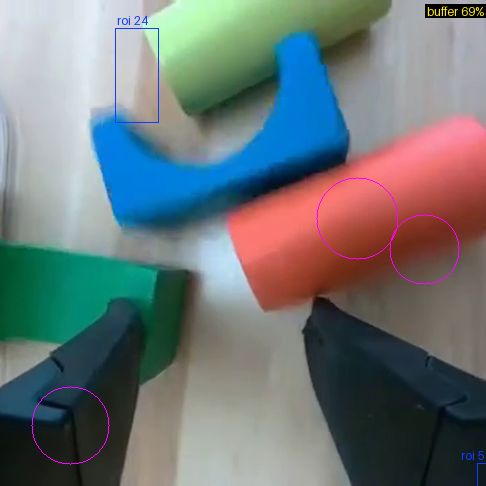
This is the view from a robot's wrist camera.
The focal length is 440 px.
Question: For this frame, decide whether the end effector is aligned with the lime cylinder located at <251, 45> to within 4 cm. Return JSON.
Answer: {"value": false}

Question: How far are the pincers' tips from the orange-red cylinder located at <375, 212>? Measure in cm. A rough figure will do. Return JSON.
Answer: {"value_cm": 5}

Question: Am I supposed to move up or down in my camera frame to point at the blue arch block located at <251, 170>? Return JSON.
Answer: {"value": "up"}

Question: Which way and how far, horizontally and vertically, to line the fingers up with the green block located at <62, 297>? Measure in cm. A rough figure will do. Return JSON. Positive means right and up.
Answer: {"right_cm": -4, "up_cm": 1}

